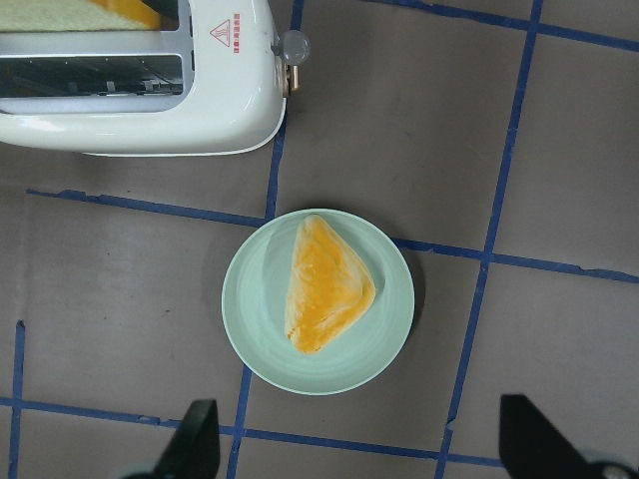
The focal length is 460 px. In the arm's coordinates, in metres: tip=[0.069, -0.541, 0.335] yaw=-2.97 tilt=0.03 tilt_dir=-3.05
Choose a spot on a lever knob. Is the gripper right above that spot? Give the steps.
Lever knob: pixel (292, 47)
Where the gripper would land: (327, 271)
Error right in the image ~ -0.026 m
Error up in the image ~ 0.180 m
Image right, in the arm's axes = (cos(yaw), sin(yaw)) = (cos(-2.97), sin(-2.97)) = (-0.985, -0.171)
Image up, in the arm's axes = (-sin(yaw), cos(yaw)) = (0.171, -0.985)
Move = error right * image right + error up * image up = -0.026 * (-0.985, -0.171) + 0.180 * (0.171, -0.985) = (0.056, -0.173) m
Target = tip + move = (0.069, -0.541) + (0.056, -0.173) = (0.125, -0.714) m
Distance to move = sqrt(0.056**2 + (-0.173)**2) = 0.182 m
Lined up (within 0.02 m)? 0.182 >= 0.02, so no
